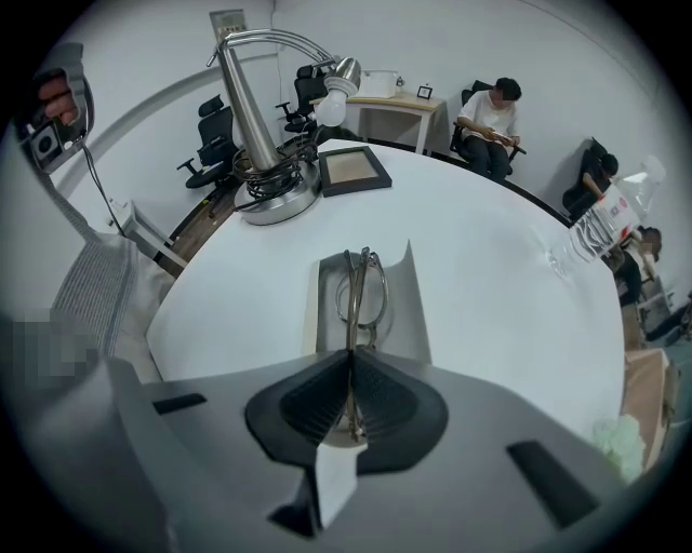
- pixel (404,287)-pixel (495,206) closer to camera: Pixel (404,287)
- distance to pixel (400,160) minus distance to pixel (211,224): -137.3 cm
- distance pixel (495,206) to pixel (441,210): 12.4 cm
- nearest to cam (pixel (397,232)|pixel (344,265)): Pixel (344,265)
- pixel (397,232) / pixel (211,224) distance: 239.2 cm
